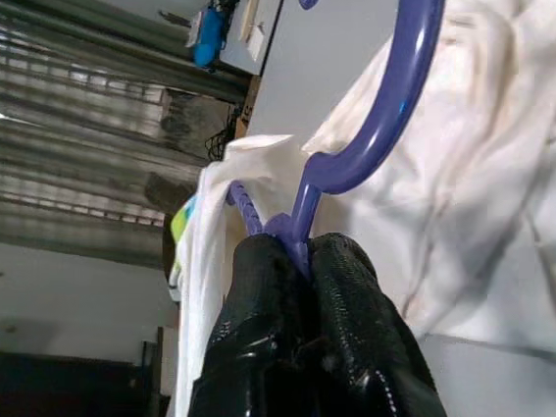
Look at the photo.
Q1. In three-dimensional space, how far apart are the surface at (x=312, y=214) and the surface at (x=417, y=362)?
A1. About 34 mm.

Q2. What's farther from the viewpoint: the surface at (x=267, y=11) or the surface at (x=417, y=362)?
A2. That's the surface at (x=267, y=11).

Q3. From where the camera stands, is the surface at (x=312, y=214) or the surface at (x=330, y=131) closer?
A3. The closer one is the surface at (x=312, y=214).

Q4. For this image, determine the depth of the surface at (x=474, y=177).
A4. Estimated at 187 mm.

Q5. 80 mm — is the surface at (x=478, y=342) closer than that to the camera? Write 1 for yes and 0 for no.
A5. 0

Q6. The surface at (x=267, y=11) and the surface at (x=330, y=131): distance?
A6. I get 525 mm.

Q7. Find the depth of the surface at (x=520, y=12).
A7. The surface at (x=520, y=12) sits about 187 mm away.

